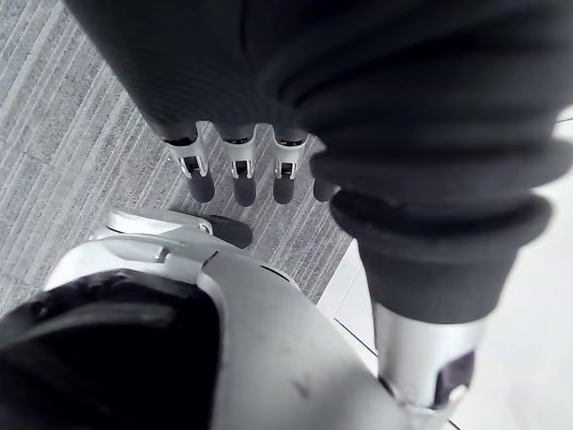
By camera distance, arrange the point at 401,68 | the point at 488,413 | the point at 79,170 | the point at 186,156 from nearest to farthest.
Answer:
the point at 401,68
the point at 186,156
the point at 488,413
the point at 79,170

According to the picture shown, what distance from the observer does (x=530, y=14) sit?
0.036 m

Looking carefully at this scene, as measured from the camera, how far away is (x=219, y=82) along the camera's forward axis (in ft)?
0.215

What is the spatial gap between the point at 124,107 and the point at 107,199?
17.1 cm

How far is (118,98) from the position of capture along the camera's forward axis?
489 mm

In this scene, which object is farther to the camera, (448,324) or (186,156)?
(186,156)

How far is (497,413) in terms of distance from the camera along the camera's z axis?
276 mm

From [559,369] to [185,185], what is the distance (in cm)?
57.9

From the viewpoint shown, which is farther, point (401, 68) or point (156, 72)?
point (156, 72)

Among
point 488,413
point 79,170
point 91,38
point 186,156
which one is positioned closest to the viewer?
point 91,38

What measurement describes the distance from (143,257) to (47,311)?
0.133 ft

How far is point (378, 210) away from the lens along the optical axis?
62 millimetres

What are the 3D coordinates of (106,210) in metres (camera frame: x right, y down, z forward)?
(-0.361, -0.022, 0.516)

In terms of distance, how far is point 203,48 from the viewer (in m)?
0.055

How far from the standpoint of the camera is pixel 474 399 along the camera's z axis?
30.1cm

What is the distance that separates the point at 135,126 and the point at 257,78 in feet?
1.779

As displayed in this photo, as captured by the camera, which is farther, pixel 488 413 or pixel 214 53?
pixel 488 413

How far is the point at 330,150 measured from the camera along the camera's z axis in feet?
0.209

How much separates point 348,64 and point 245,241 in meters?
0.533

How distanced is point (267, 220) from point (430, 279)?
0.518m

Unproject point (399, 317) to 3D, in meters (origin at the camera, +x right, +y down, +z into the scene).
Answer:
(0.028, 0.025, 0.072)

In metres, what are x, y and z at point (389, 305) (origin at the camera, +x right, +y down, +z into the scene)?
(0.025, 0.022, 0.073)

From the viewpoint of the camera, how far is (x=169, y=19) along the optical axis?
50 millimetres
